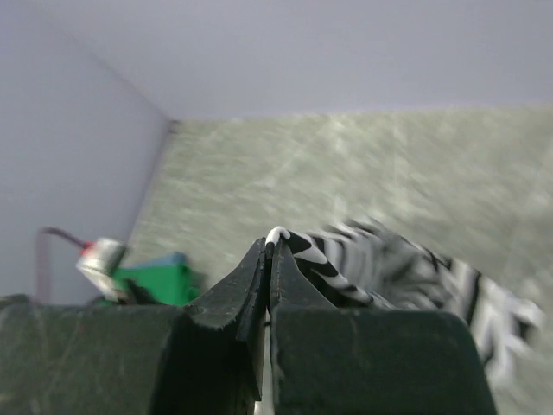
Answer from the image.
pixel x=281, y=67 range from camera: 23 in
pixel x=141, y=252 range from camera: 29 in
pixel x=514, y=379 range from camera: 15 in
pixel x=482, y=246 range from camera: 18 in
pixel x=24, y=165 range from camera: 24 in
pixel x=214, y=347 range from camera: 2 in
